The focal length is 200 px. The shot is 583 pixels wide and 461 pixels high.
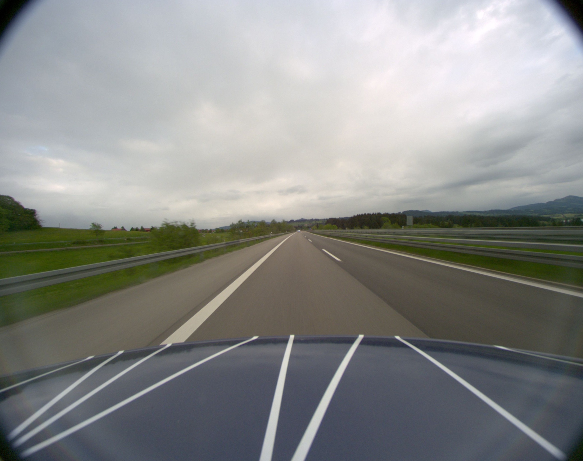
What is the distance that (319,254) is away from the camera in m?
13.4

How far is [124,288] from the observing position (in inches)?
254

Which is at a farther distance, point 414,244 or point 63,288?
point 414,244

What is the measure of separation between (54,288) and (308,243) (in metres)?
20.7

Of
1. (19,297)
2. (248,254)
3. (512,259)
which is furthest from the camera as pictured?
(248,254)

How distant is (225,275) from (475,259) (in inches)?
385

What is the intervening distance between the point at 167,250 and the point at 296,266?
16873 mm

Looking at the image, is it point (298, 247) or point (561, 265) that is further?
point (298, 247)

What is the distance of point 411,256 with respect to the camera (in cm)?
1126

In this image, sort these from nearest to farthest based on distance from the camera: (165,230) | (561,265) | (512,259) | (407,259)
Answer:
(561,265)
(512,259)
(407,259)
(165,230)

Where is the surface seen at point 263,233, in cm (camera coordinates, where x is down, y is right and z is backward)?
(11, -957, -6593)

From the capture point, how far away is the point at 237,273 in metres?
8.13

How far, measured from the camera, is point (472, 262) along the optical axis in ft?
26.0

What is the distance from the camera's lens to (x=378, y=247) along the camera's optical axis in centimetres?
1599

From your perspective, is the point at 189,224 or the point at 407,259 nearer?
the point at 407,259

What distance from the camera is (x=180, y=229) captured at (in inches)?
849

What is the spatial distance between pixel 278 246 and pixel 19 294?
1795 cm

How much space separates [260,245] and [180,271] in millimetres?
14832

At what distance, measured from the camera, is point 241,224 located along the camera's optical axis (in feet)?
194

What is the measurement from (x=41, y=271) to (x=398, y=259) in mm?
107197

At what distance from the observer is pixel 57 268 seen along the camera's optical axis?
72.9 meters

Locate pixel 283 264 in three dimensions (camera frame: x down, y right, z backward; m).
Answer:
(1.56, -0.47, -10.17)

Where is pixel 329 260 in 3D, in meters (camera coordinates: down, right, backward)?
(1.47, 1.95, -10.95)
